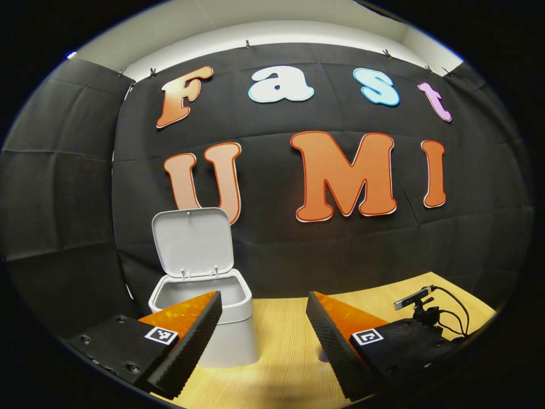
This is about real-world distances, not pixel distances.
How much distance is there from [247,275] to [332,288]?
0.372 metres

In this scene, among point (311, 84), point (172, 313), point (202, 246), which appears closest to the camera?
point (172, 313)

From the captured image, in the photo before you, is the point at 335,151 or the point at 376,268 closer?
the point at 335,151

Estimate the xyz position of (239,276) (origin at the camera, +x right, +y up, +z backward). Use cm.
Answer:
(-8.5, -21.8, -44.1)

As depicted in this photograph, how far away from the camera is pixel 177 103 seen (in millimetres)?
652

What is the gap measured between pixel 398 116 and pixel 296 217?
1.999 feet

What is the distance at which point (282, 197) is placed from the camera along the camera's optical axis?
0.603 meters

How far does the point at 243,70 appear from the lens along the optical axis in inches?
23.48

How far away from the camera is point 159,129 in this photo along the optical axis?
25.97 inches

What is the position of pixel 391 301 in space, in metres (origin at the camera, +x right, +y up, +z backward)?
(0.496, -0.446, -0.527)

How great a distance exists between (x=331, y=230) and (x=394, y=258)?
1.125ft

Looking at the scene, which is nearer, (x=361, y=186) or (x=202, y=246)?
(x=202, y=246)

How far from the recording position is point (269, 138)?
588 mm

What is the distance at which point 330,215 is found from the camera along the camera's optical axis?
0.596 meters

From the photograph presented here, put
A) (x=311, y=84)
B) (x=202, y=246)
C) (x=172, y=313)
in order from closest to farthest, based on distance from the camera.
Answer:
(x=172, y=313) < (x=202, y=246) < (x=311, y=84)

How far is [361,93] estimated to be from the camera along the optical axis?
0.524 m

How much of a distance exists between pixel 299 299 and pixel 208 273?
455mm

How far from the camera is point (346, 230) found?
609 mm

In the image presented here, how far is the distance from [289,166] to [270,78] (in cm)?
46.2

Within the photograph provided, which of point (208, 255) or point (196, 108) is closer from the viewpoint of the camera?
point (208, 255)

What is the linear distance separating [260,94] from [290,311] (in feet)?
3.254

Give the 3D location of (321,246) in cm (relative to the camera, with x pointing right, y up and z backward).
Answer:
(17.6, -17.0, -62.6)

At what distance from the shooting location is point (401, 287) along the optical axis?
601mm
